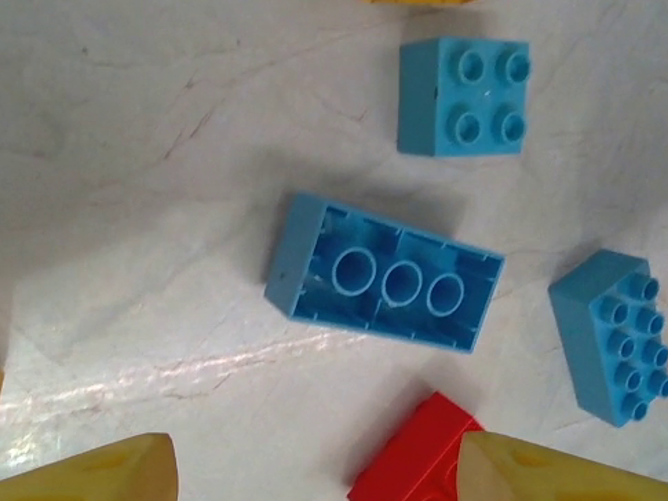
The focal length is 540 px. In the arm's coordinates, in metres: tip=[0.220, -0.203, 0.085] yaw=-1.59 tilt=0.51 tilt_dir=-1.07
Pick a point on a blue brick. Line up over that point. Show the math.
Blue brick: at (351, 269)
Spot straight below the gripper: (207, 337)
Error right in the image: about 0.036 m
Error up in the image: about 0.020 m
Image right, in the arm's axes = (cos(yaw), sin(yaw)) = (cos(-1.59), sin(-1.59)) = (-0.019, -1.000)
Image up, in the arm's axes = (-sin(yaw), cos(yaw)) = (1.000, -0.019)
Move = error right * image right + error up * image up = 0.036 * (-0.019, -1.000) + 0.020 * (1.000, -0.019) = (0.019, -0.036) m
New position = tip + move = (0.220, -0.203) + (0.019, -0.036) = (0.239, -0.239) m
Distance to move = sqrt(0.019^2 + (-0.036)^2) = 0.041 m
Already lined up (within 0.02 m)? 0.041 >= 0.02, so no
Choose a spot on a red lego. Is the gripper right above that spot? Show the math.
Red lego: at (404, 493)
Spot straight below the gripper: (207, 337)
Error right in the image: about 0.054 m
Error up in the image: about -0.054 m
Image right, in the arm's axes = (cos(yaw), sin(yaw)) = (cos(-1.59), sin(-1.59)) = (-0.019, -1.000)
Image up, in the arm's axes = (-sin(yaw), cos(yaw)) = (1.000, -0.019)
Move = error right * image right + error up * image up = 0.054 * (-0.019, -1.000) + (-0.054) * (1.000, -0.019) = (-0.055, -0.053) m
New position = tip + move = (0.220, -0.203) + (-0.055, -0.053) = (0.165, -0.256) m
Distance to move = sqrt((-0.055)^2 + (-0.053)^2) = 0.076 m
Lined up (within 0.02 m)? 0.076 >= 0.02, so no
